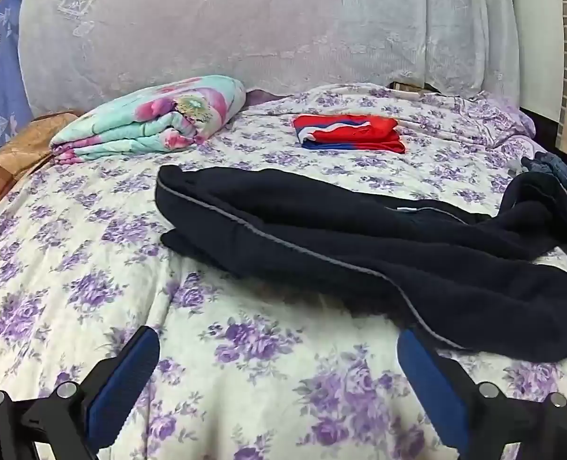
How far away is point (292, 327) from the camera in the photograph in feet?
0.664

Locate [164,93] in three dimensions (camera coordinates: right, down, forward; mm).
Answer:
(-283, -336, 606)

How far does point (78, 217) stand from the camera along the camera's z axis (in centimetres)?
33.1

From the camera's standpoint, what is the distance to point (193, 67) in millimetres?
816

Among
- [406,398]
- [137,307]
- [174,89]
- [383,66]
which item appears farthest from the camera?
[383,66]

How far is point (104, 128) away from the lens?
537 millimetres

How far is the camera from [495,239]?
0.218m

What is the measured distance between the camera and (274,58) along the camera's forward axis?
0.809 metres

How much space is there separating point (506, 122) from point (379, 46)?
1.526ft

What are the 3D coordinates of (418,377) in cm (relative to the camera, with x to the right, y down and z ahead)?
(4.9, 5.3, 8.7)

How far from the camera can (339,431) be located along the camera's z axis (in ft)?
0.432

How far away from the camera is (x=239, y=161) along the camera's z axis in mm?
495

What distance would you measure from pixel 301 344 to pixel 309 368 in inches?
0.81

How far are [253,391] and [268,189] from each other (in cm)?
15.5

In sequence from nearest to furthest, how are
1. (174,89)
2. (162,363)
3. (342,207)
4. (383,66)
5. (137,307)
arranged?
(162,363)
(137,307)
(342,207)
(174,89)
(383,66)

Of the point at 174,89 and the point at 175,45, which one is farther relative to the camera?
the point at 175,45

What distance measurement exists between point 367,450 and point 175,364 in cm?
13.6

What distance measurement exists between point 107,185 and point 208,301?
0.326 metres

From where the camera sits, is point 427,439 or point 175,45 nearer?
point 427,439

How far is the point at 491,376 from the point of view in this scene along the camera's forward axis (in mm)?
143

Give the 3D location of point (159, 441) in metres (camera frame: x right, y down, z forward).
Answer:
(-0.074, 0.125, 0.127)

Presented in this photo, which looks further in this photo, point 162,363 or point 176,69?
point 176,69

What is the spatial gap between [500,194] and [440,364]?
0.495 metres
